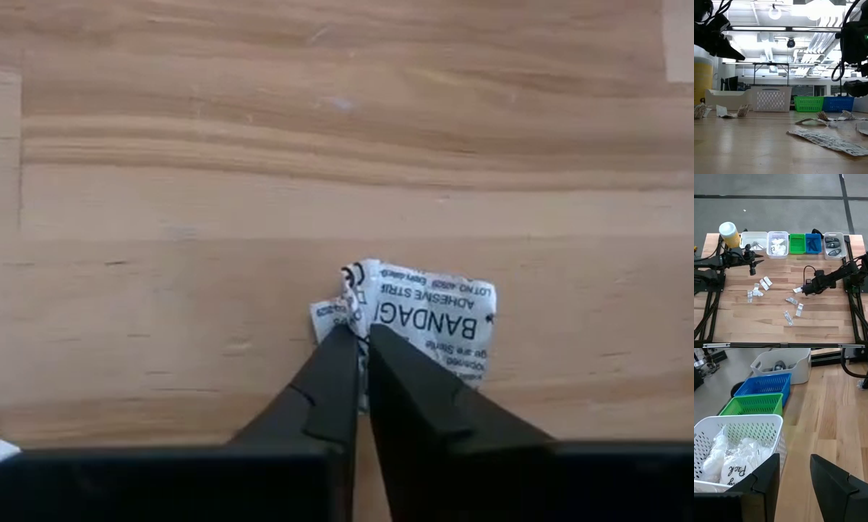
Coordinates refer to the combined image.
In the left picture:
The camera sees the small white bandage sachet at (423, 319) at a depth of 11 cm.
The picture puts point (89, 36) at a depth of 10 cm.
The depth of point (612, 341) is 12 cm.
